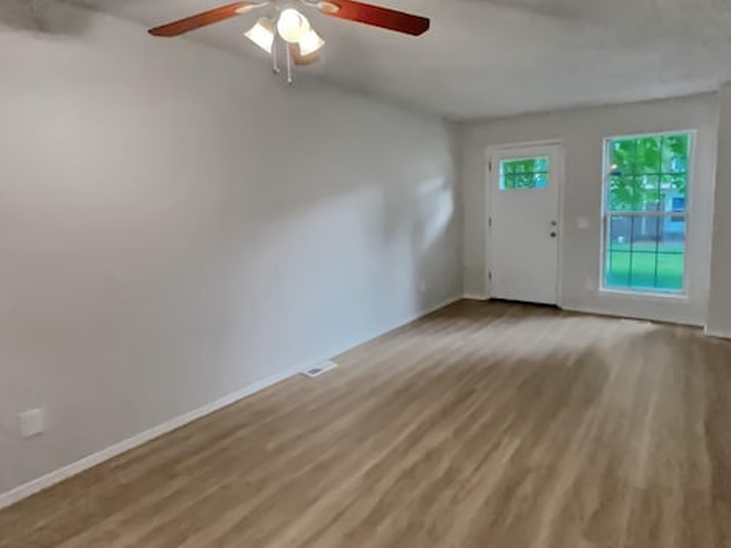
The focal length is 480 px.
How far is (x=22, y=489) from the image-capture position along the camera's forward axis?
2.32 metres

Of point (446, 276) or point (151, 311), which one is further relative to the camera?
point (446, 276)

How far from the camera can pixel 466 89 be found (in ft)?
13.8

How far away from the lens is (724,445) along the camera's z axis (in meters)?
2.46

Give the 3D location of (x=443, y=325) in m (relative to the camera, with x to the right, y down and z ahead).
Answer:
(0.84, 0.55, 5.04)

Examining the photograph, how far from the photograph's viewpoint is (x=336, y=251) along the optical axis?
4131 mm

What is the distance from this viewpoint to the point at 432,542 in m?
1.87

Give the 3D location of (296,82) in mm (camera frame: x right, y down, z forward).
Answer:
(-511, -1443, 3641)

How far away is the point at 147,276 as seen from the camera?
2.78 meters

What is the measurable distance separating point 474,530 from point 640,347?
2962mm

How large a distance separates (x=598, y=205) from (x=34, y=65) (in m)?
5.04

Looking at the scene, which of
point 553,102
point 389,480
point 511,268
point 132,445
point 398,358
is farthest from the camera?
point 511,268

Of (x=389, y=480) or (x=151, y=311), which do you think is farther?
(x=151, y=311)

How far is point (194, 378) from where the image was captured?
3.06 metres

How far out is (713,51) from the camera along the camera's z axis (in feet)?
10.5

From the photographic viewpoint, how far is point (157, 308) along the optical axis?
2.84 metres

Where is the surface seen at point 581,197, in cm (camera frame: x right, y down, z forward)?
(245, -87, 528)

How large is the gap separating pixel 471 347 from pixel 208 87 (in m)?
2.95

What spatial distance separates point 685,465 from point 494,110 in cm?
401

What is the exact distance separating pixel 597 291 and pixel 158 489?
4758 millimetres

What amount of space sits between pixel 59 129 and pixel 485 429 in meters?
2.73

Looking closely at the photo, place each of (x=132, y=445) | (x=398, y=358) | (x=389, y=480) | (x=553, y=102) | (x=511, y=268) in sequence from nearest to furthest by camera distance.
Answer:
(x=389, y=480) < (x=132, y=445) < (x=398, y=358) < (x=553, y=102) < (x=511, y=268)

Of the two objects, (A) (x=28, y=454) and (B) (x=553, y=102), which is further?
(B) (x=553, y=102)
